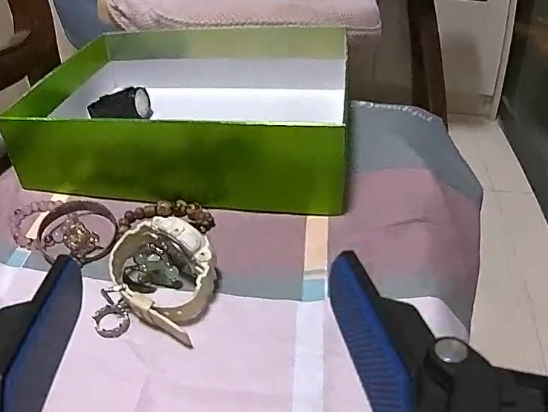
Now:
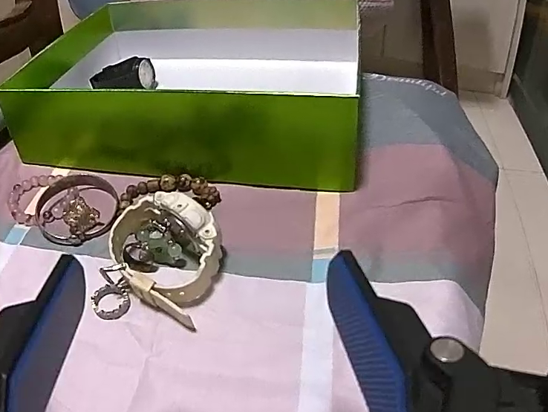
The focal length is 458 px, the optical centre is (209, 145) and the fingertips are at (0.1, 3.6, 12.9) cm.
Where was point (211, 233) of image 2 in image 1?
[206, 256]
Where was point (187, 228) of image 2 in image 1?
[183, 251]
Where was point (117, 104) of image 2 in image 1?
[115, 133]
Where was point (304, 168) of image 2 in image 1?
[295, 193]
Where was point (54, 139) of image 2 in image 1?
[54, 165]
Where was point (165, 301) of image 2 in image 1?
[164, 319]
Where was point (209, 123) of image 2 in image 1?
[203, 152]
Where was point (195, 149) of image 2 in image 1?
[190, 176]
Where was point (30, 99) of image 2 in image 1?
[30, 127]
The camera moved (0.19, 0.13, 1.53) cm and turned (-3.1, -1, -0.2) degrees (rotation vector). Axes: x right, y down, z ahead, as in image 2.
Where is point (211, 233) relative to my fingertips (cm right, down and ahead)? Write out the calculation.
Match in image 1: (206, 256)
Lens distortion: small
Without the rotation = (206, 256) rotated by (3.1, 1, 0.2) degrees = (214, 230)
Disparity in x = 214 − 211 = 3 px, too small to triangulate
Depth ≈ 24.4 cm
Right of the camera = (x − centre x) × depth ÷ focal length = (211 − 209) × 24.4 ÷ 458 = 0.1 cm
Down from the camera = (y − centre y) × depth ÷ focal length = (233 − 145) × 24.4 ÷ 458 = 4.7 cm
From the fingertips = (right, down, depth) − fingertips = (0.1, 4.7, 24.4) − (0.1, 3.6, 12.9) = (0.0, 1.1, 11.5) cm
Between the fingers? no
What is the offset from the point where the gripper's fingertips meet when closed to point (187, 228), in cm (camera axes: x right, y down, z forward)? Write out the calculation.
Match in image 1: (183, 251)
Lens distortion: small
Without the rotation = (183, 251) rotated by (3.1, 1, 0.2) degrees = (191, 225)
Disparity in x = 191 − 187 = 4 px, too small to triangulate
Depth ≈ 25.1 cm
Right of the camera = (x − centre x) × depth ÷ focal length = (187 − 209) × 25.1 ÷ 458 = -1.2 cm
Down from the camera = (y − centre y) × depth ÷ focal length = (228 − 145) × 25.1 ÷ 458 = 4.5 cm
From the fingertips = (right, down, depth) − fingertips = (-1.2, 4.5, 25.1) − (0.1, 3.6, 12.9) = (-1.3, 0.9, 12.2) cm
Between the fingers? no
